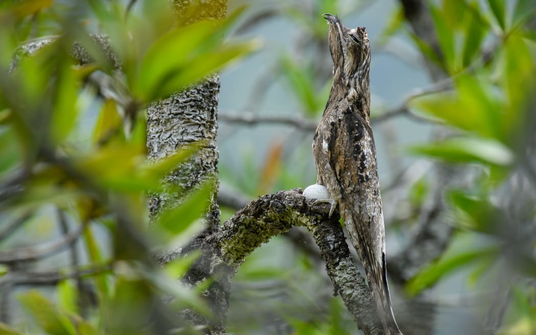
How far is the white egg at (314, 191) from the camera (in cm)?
975.6
